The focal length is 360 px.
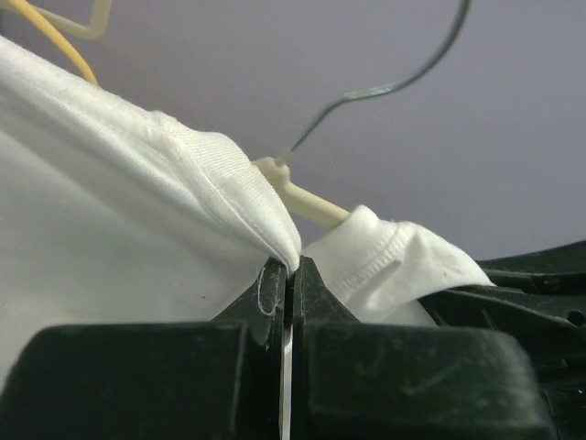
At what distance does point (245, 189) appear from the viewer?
12.8cm

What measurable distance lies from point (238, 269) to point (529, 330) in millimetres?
156

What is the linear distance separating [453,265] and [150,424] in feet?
0.560

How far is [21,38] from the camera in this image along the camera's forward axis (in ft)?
1.939

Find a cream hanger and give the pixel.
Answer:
[307, 203]

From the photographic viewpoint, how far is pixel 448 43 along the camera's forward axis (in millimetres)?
448

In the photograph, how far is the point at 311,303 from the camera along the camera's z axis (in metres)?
0.092

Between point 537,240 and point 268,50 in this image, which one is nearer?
point 268,50

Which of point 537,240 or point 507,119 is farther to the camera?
point 537,240

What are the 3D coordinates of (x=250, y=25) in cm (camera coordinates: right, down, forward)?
(-5.9, -27.2, 49.2)

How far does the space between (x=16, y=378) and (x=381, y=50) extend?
1.707 feet

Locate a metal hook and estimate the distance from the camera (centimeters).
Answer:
[385,87], 49.7 centimeters

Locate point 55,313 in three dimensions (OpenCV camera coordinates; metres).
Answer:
(-0.117, 0.045, 0.175)

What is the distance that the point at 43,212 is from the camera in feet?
0.478

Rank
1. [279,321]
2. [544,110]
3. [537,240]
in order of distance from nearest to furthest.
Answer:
1. [279,321]
2. [544,110]
3. [537,240]

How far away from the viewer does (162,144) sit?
0.122 metres

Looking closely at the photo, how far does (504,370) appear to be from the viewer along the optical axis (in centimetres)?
3.1

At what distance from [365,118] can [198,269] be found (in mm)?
442

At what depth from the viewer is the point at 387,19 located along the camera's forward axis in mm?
448
